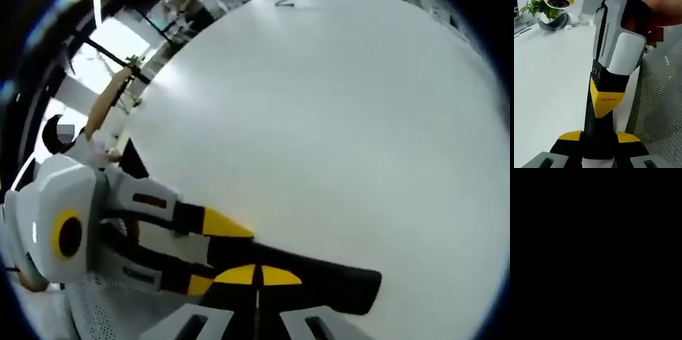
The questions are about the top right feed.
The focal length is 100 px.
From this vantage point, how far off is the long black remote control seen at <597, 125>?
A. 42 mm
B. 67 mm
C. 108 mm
C
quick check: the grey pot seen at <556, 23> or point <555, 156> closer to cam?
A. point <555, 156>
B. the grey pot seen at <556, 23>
A
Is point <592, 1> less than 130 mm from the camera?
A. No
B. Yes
B
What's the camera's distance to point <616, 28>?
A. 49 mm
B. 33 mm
A
